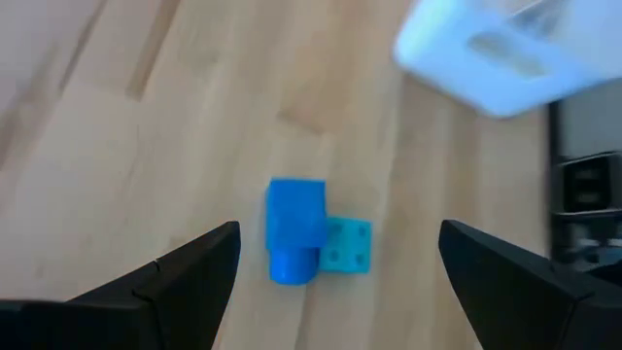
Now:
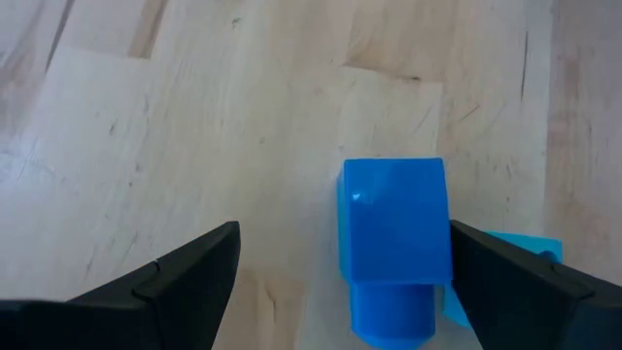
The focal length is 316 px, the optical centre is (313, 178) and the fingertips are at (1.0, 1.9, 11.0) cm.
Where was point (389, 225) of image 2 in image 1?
[293, 217]
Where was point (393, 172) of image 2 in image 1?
[297, 189]
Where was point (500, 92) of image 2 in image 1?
[367, 144]
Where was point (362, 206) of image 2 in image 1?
[279, 207]
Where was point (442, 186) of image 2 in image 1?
[323, 196]
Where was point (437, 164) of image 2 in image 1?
[321, 186]
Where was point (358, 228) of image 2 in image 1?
[277, 218]
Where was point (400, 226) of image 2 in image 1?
[300, 217]
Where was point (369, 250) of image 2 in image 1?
[283, 230]
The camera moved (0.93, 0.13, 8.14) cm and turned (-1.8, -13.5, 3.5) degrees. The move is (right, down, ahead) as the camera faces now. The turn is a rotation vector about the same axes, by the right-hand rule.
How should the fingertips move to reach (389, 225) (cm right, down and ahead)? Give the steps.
Match in image 1: (293, 217)
Lens distortion: small
With the camera's turn undone = (293, 217) rotated by (1.8, 13.5, -3.5) degrees = (370, 206)
Parallax in x = 370 - 389 = -19 px
Pixels from centre = 370 - 313 = 57 px
Depth = (focal length · move right - pixels from centre · move ahead) / parallax = (316 · 0.93 - 57 · 8.14) / (-19) = (293.88 - 463.98) / (-19) = -170.1 / (-19) = 9.0 cm
Right of the camera = (x - centre x) · depth / focal length = (389 - 313) · 9.0 / 316 = 2.2 cm
Down from the camera = (y - centre y) · depth / focal length = (225 - 178) · 9.0 / 316 = 1.3 cm
From the fingertips = (right, down, depth) - fingertips = (2.2, 1.3, 9.0) - (1.0, 1.9, 11.0) = (1.2, -0.6, -2.0) cm
Between the fingers? maybe
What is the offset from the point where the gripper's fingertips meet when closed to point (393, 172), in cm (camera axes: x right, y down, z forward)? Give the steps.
Match in image 1: (297, 189)
Lens distortion: small
With the camera's turn undone = (297, 189) rotated by (1.8, 13.5, -3.5) degrees = (373, 178)
Parallax in x = 373 - 393 = -20 px
Pixels from centre = 373 - 313 = 60 px
Depth = (focal length · move right - pixels from centre · move ahead) / parallax = (316 · 0.93 - 60 · 8.14) / (-20) = (293.88 - 488.4) / (-20) = -194.52 / (-20) = 9.7 cm
Right of the camera = (x - centre x) · depth / focal length = (393 - 313) · 9.7 / 316 = 2.5 cm
Down from the camera = (y - centre y) · depth / focal length = (172 - 178) · 9.7 / 316 = -0.2 cm
From the fingertips = (right, down, depth) - fingertips = (2.5, -0.2, 9.7) - (1.0, 1.9, 11.0) = (1.5, -2.1, -1.3) cm
Between the fingers? no
